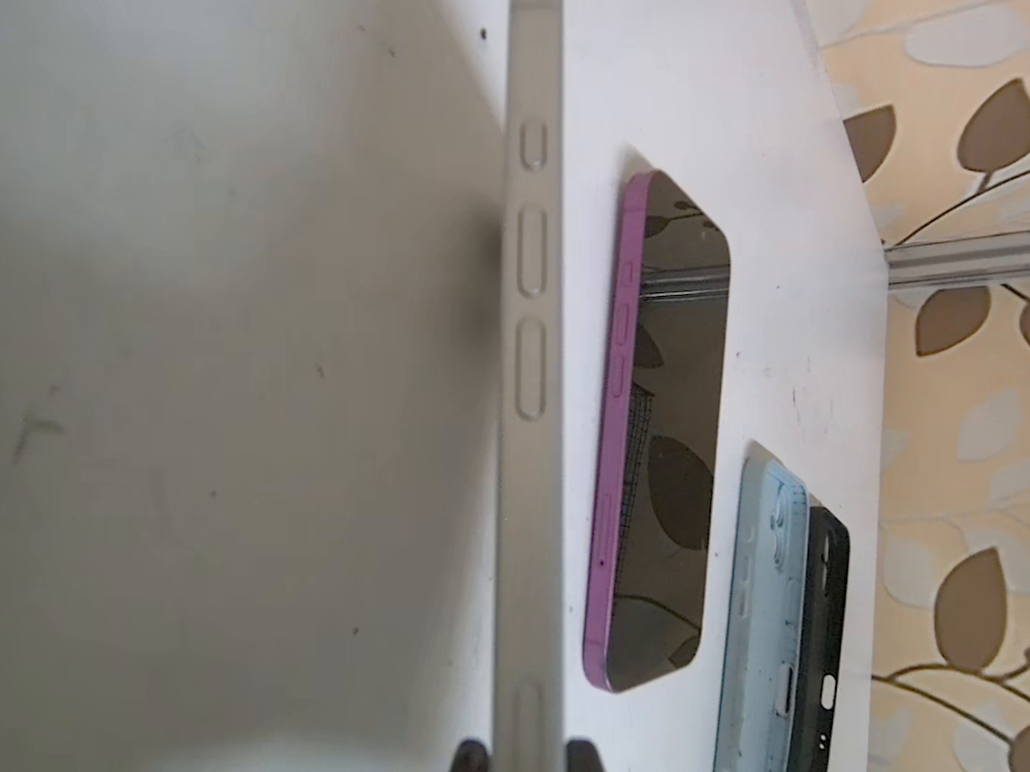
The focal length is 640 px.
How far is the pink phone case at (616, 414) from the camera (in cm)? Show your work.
Real size ≈ 13.9 cm
Opposite edges: (595, 685), (635, 176)
Size in the image = √((635 − 595)² + (685 − 176)²) = 511 px
Depth = focal length × real size ÷ size in the image = 640 × 13.9 ÷ 511 = 17.4 cm
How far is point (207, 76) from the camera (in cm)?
9.4
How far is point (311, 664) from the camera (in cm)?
10.9
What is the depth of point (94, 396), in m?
0.083
